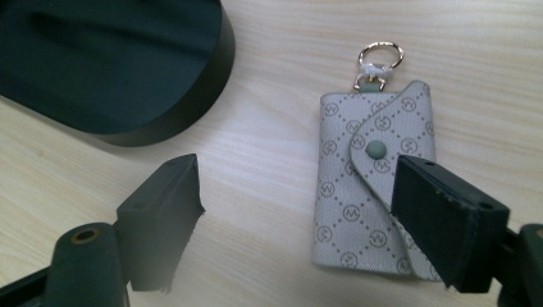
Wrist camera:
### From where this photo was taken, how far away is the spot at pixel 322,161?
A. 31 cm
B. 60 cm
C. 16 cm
C

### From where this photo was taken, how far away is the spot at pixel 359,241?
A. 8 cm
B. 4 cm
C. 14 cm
C

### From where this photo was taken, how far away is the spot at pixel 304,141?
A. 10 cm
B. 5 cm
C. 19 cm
C

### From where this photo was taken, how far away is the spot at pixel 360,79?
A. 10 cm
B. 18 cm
B

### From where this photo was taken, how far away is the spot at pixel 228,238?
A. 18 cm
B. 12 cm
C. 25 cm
A

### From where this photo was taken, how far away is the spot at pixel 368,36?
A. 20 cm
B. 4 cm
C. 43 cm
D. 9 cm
A

